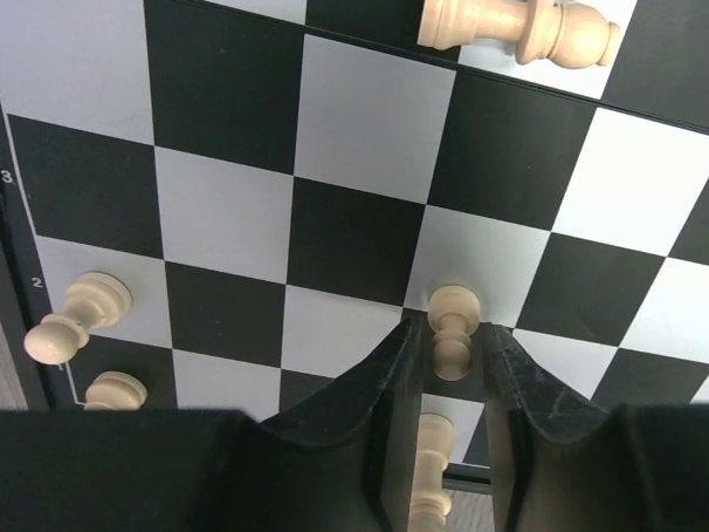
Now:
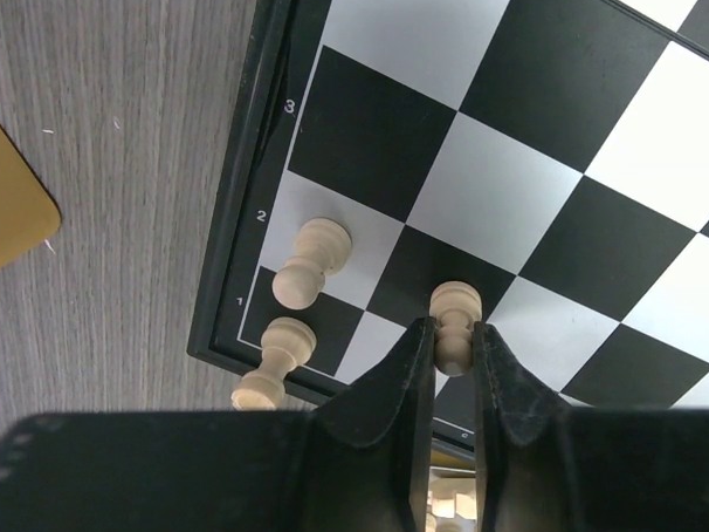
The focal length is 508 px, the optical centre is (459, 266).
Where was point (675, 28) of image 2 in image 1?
[301, 22]
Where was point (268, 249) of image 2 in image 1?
[58, 311]
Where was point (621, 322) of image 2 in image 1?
[405, 306]
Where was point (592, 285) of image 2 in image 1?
[358, 277]
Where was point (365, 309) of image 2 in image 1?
[172, 348]
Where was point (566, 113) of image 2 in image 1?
[249, 123]
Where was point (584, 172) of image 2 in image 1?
[293, 174]
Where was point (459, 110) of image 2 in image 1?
[155, 145]
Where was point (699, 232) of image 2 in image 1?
[427, 204]
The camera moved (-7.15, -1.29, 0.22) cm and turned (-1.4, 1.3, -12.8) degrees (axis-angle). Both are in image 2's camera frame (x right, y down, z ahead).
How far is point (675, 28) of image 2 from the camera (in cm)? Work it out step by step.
In image 1: (301, 22)
Lens distortion: small
Corrected for the turn = (301, 22) rotated by (1.4, -1.3, 12.8) degrees = (347, -26)
Shift in x = 347 − 675 = -328 px
Pixels from centre = 347 − 459 = -112 px
Depth = (focal length × move right − pixels from centre × move ahead) ÷ shift = (508 × (-7.15) − (-112) × 0.22) ÷ (-328) = (-3632.2 − (-24.64)) ÷ (-328) = -3607.56 ÷ (-328) = 11.0 cm
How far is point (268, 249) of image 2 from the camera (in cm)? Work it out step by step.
In image 1: (58, 311)
Lens distortion: small
Corrected for the turn = (58, 311) rotated by (1.4, -1.3, 12.8) degrees = (40, 206)
Shift in x = 40 − 268 = -228 px
Pixels from centre = 40 − 459 = -419 px
Depth = (focal length × move right − pixels from centre × move ahead) ÷ shift = (508 × (-7.15) − (-419) × 0.22) ÷ (-228) = (-3632.2 − (-92.18)) ÷ (-228) = -3540.02 ÷ (-228) = 15.5 cm
